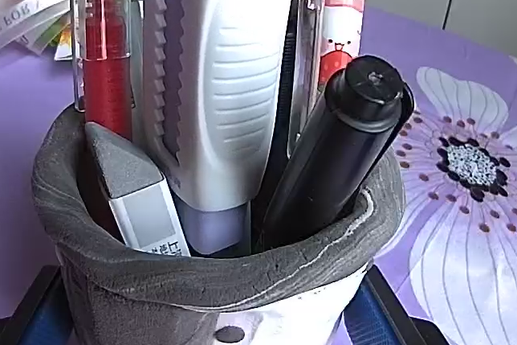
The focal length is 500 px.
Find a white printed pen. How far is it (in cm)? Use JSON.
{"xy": [335, 19], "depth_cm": 8.7}
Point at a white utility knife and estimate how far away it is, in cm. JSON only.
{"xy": [231, 43], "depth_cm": 7.2}
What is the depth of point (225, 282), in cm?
7.0
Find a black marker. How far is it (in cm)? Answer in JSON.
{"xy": [335, 140], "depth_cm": 6.4}
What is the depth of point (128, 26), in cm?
9.1
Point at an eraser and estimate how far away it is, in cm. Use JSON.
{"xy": [135, 196], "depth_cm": 8.4}
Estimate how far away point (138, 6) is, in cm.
9.1
